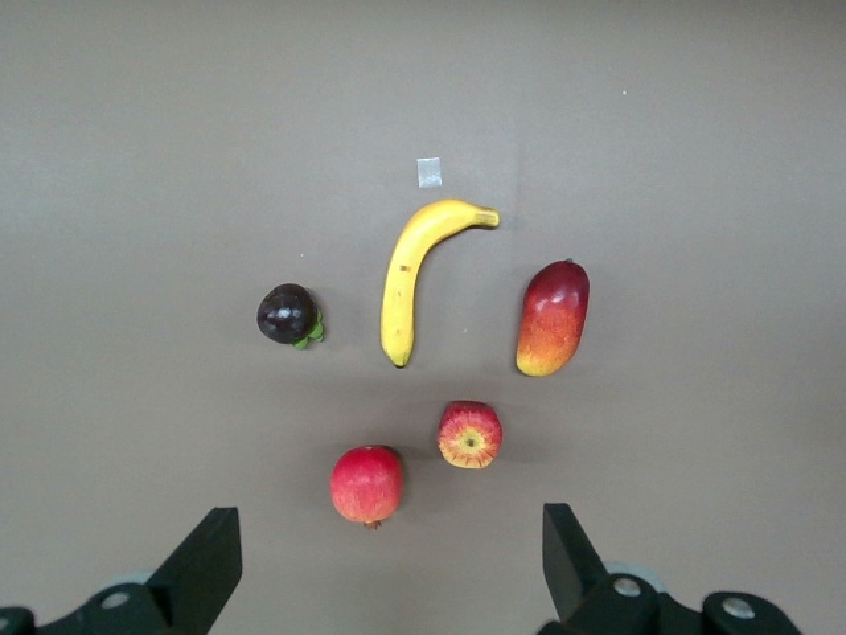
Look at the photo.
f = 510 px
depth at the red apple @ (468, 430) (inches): 19.9
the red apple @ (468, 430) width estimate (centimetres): 6.3
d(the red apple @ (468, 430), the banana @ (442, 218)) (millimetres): 211
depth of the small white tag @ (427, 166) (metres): 0.536
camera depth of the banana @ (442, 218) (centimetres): 51.1
